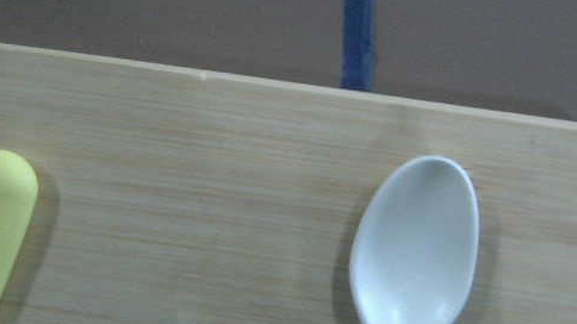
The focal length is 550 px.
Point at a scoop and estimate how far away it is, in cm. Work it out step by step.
Pixel: (416, 242)
Endpoints: (349, 262), (476, 262)
Span in the image = 476 - 349 = 127 px
Real span ~ 3.6 cm
Depth = focal length * real span / span in the image = 550 * 3.6 / 127 = 15.6 cm
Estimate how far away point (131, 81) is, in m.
0.172
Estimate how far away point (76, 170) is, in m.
0.171
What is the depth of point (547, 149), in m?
0.170
